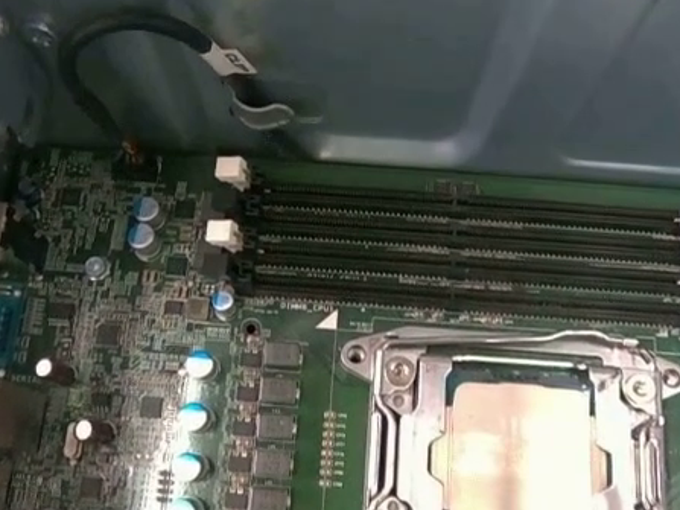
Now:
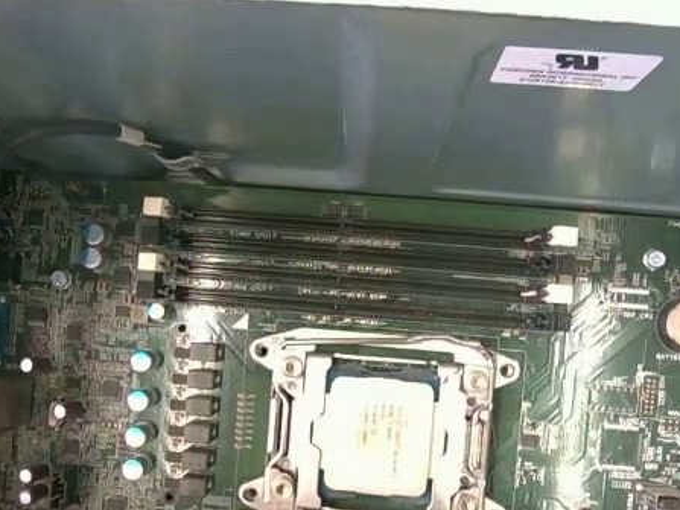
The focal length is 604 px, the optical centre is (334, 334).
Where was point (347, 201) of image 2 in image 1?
[456, 180]
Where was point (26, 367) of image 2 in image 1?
[42, 370]
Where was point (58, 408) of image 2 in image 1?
[82, 426]
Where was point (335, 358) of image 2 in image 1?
[454, 361]
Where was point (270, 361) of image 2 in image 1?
[367, 368]
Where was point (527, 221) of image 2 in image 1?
[672, 202]
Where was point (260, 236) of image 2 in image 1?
[355, 214]
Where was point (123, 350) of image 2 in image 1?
[172, 357]
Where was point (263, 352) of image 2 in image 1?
[358, 357]
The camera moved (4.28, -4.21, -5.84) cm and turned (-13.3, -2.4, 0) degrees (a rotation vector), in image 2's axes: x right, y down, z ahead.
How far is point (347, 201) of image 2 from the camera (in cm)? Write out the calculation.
In image 1: (456, 180)
Lens distortion: small
Corrected for the turn = (456, 180) rotated by (13.3, 2.4, 0) degrees = (496, 16)
Parallax in y = 16 - 201 = -185 px
Pixels from centre = 16 - 334 = -318 px
Depth = (focal length * move down - pixels from centre * move ahead) / parallax = (604 * (-4.21) - (-318) * (-5.84)) / (-185) = (-2542.84 - 1857.12) / (-185) = -4399.96 / (-185) = 23.8 cm
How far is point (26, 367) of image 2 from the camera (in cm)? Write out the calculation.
In image 1: (42, 370)
Lens distortion: small
Corrected for the turn = (42, 370) rotated by (13.3, 2.4, 0) degrees = (69, 229)
Parallax in y = 229 - 367 = -138 px
Pixels from centre = 229 - 334 = -105 px
Depth = (focal length * move down - pixels from centre * move ahead) / parallax = (604 * (-4.21) - (-105) * (-5.84)) / (-138) = (-2542.84 - 613.2) / (-138) = -3156.04 / (-138) = 22.9 cm
